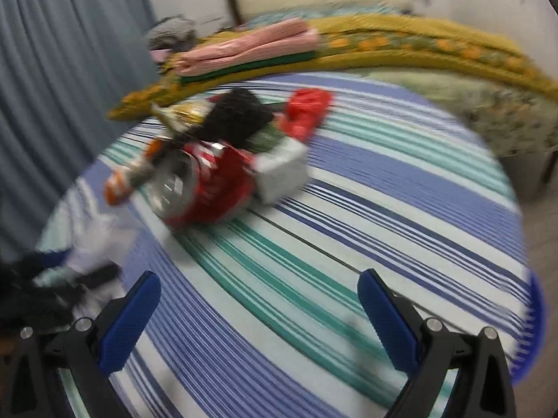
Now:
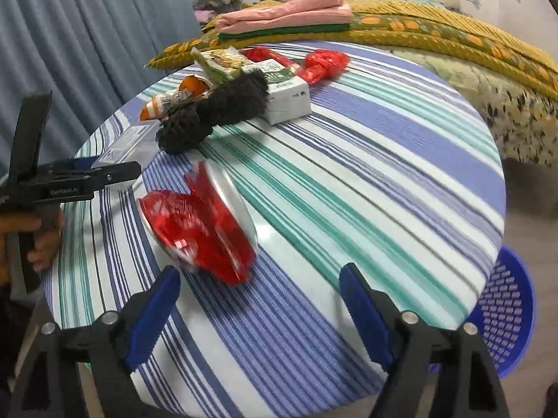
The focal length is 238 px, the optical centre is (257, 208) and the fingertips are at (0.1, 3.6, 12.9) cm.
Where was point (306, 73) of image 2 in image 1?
[294, 126]
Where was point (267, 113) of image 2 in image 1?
[259, 190]
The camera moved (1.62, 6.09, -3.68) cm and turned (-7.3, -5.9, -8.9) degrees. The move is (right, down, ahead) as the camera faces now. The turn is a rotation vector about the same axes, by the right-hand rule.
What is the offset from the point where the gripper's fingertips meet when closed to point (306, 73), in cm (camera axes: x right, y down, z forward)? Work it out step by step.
Same point in image 1: (294, 126)
Lens distortion: too large to triangulate
Estimated depth ≈ 25.0 cm
Right of the camera ≈ 6.0 cm
Down from the camera ≈ -16.4 cm
From the fingertips = (right, down, depth) - fingertips = (6.0, -16.4, 25.0) - (0.1, 3.6, 12.9) = (5.9, -20.0, 12.1) cm
Is that point where the fingertips would close? no
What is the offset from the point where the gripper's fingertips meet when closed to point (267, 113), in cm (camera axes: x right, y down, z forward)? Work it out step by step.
Same point in image 1: (259, 190)
Lens distortion: too large to triangulate
Estimated depth ≈ 22.7 cm
Right of the camera ≈ 1.0 cm
Down from the camera ≈ -9.7 cm
From the fingertips = (right, down, depth) - fingertips = (1.0, -9.7, 22.7) - (0.1, 3.6, 12.9) = (0.9, -13.3, 9.8) cm
Is that point where the fingertips would close? no
